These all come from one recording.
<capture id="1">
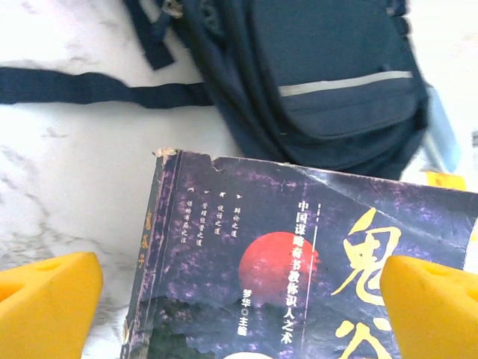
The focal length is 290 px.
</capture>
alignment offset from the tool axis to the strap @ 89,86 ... 0.12 meters left, then 0.02 meters up
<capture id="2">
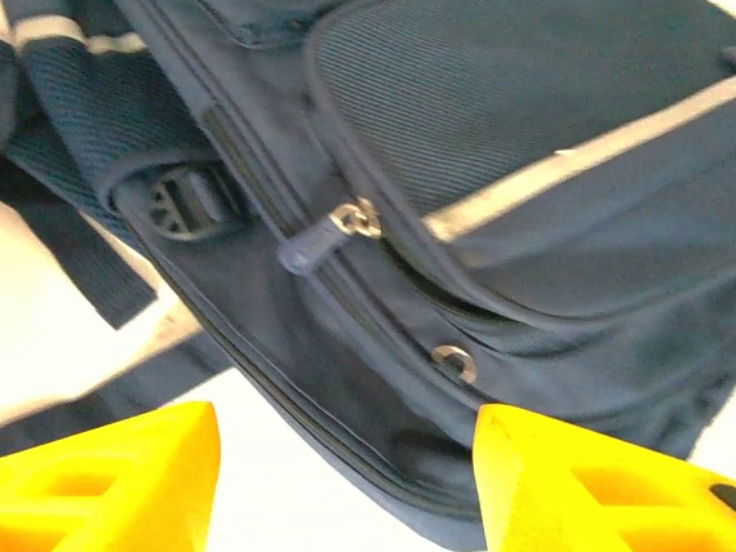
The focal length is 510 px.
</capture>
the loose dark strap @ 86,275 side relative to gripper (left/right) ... Left
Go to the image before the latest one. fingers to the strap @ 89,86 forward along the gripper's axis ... 0.16 meters
